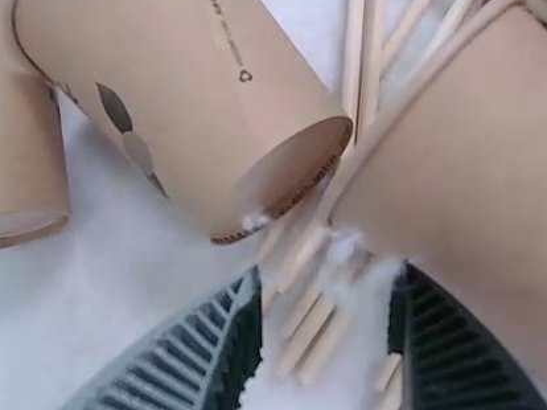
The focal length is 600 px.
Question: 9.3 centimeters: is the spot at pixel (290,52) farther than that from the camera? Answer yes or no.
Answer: yes

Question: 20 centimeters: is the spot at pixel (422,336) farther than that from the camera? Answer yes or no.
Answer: no

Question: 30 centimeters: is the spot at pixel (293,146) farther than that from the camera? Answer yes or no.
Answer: no

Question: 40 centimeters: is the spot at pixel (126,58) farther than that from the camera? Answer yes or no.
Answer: no

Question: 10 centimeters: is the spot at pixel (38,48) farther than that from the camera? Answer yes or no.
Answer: yes

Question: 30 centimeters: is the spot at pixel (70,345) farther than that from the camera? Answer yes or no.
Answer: no

